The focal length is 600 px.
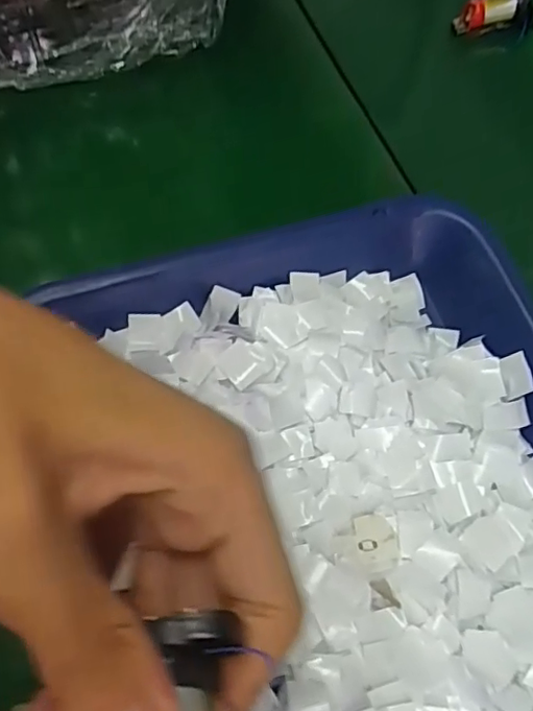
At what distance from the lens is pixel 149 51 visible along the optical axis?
14.69 inches

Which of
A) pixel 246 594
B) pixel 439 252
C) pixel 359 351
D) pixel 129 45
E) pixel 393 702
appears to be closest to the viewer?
pixel 246 594

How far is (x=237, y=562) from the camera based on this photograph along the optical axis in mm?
134

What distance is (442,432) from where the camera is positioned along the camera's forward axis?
0.912 feet

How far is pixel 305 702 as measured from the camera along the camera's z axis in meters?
0.22

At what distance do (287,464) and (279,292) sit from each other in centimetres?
8.7

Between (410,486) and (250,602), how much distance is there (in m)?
0.15

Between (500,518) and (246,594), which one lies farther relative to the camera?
(500,518)

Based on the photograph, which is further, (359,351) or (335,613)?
(359,351)

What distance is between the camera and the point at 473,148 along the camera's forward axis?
106.8cm

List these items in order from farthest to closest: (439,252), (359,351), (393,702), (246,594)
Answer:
(439,252)
(359,351)
(393,702)
(246,594)

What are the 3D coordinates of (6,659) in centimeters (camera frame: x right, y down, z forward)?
(-16.9, 19.8, 37.0)

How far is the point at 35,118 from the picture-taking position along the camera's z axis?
15.47 inches

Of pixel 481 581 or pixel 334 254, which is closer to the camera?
pixel 481 581

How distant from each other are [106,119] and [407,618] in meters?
0.35

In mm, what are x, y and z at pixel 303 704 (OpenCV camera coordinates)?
(14, 131, 217)

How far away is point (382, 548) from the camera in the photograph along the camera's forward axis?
0.827ft

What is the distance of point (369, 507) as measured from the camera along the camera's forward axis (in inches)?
10.19

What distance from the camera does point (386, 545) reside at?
253 mm

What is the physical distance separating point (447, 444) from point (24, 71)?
32.0 cm

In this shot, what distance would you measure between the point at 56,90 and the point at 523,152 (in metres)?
0.87

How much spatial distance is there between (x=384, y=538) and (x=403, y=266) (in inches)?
5.65

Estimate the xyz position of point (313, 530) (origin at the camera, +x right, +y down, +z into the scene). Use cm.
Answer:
(2.0, 7.5, 25.4)
